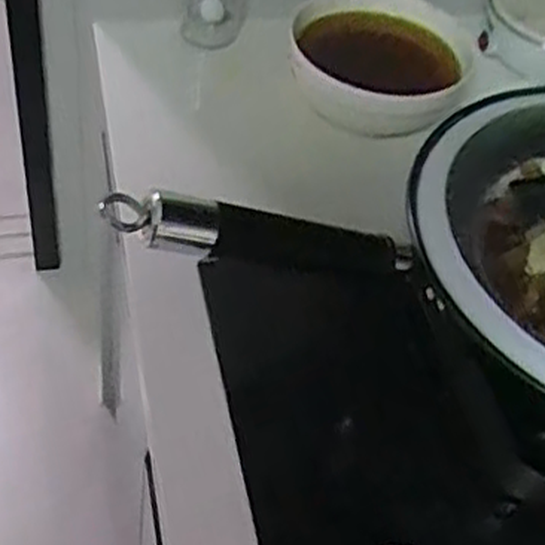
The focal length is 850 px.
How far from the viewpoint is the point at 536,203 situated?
2.059 feet

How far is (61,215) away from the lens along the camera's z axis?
1630 millimetres

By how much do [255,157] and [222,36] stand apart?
18.4 cm

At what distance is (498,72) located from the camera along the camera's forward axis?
1.052 meters

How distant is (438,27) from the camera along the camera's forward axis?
3.466 feet

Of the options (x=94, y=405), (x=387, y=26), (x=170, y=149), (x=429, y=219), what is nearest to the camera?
(x=429, y=219)

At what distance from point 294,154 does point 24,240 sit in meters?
0.873

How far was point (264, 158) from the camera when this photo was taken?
45.99 inches

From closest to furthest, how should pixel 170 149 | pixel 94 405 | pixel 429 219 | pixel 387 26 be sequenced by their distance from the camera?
1. pixel 429 219
2. pixel 387 26
3. pixel 170 149
4. pixel 94 405

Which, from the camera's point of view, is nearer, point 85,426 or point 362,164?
point 362,164

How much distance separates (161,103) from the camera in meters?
1.125

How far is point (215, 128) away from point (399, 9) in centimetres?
28.7

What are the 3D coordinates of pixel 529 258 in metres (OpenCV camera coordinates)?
(0.169, -0.008, 0.590)

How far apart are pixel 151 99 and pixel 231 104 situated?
0.350 feet

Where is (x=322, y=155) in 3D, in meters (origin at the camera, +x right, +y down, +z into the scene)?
(0.065, -0.155, 1.167)

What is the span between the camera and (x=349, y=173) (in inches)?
46.20

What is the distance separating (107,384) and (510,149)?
993 mm

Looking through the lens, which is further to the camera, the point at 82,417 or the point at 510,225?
the point at 82,417

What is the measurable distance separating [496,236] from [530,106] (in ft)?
0.397

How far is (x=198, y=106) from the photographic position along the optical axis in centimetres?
113.7

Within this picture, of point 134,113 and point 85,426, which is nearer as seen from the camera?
point 134,113

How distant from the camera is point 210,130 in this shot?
1.160 meters

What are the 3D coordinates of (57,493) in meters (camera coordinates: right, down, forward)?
(-0.434, 0.447, 1.660)
